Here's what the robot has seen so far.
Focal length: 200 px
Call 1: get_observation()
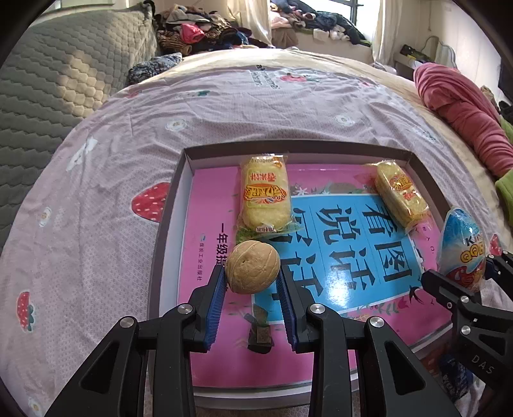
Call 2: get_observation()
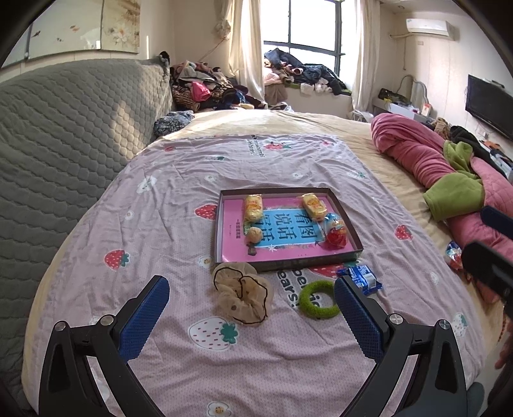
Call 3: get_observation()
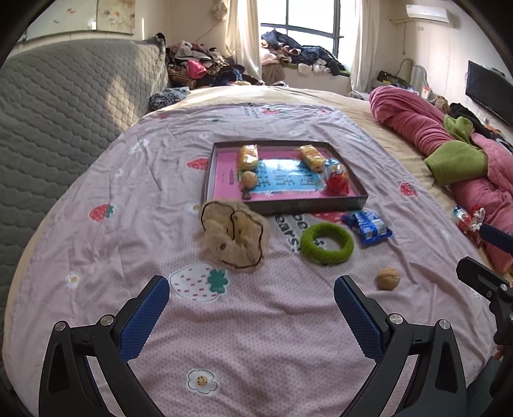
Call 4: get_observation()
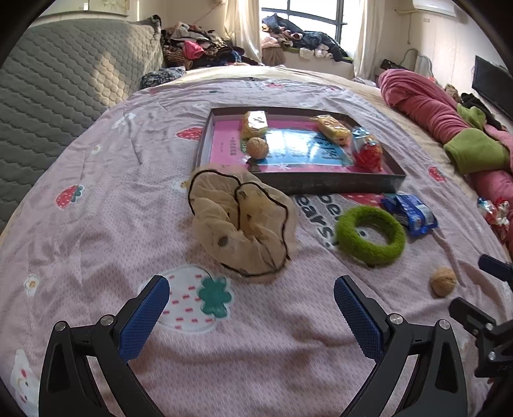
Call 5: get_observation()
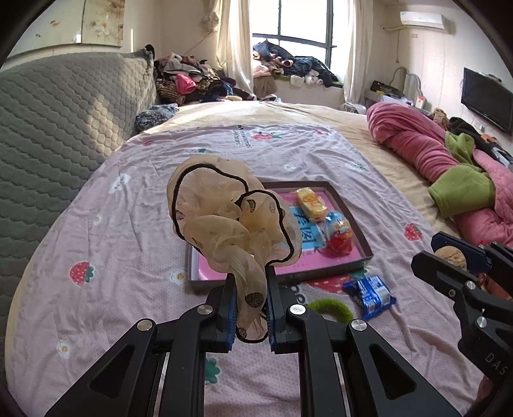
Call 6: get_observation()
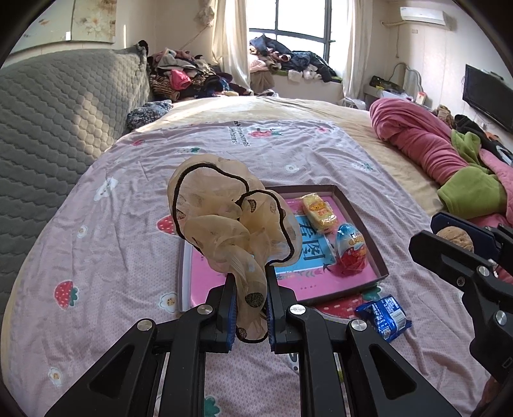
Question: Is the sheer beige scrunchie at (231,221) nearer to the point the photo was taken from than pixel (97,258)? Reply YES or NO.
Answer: YES

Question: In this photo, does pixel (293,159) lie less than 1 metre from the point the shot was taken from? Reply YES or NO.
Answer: YES

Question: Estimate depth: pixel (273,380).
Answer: 0.171 metres

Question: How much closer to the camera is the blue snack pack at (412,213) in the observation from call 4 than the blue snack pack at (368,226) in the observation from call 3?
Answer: 0.097 metres

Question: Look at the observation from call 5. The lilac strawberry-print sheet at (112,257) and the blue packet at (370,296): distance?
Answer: 0.446 metres

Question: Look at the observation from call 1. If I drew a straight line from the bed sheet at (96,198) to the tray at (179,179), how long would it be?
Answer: 0.135 metres

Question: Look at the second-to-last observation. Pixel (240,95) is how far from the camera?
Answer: 1.825 metres

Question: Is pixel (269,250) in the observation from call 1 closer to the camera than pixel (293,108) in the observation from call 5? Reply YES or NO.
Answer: YES

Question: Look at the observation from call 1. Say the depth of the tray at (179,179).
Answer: 0.182 metres

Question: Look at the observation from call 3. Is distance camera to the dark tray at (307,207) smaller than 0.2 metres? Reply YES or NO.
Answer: NO

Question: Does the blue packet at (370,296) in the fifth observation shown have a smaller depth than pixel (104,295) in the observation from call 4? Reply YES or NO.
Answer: NO

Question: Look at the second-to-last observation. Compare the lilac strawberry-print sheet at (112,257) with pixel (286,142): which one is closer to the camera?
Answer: the lilac strawberry-print sheet at (112,257)

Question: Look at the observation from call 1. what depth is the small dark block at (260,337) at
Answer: 0.124 metres

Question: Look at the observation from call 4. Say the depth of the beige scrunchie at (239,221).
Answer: 0.171 metres

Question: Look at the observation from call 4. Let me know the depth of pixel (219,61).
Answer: 1.325 metres

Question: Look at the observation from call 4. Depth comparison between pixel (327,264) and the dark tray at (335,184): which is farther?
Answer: the dark tray at (335,184)

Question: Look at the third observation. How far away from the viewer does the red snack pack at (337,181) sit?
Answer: 0.349 metres

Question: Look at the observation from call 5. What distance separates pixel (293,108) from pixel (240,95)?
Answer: 0.926 metres

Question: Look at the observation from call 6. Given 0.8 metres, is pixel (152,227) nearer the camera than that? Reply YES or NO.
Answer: YES

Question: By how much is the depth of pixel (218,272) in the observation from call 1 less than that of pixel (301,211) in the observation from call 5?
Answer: 0.304 metres

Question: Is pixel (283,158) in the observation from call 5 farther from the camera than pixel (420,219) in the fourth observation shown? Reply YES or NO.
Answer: YES

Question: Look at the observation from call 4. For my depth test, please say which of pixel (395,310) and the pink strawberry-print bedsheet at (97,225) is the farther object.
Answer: the pink strawberry-print bedsheet at (97,225)

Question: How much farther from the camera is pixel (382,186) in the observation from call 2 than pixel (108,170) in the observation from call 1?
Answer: 0.360 metres

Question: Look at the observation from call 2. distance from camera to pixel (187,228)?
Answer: 0.447 metres

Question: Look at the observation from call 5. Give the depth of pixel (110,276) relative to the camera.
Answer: 0.270 metres

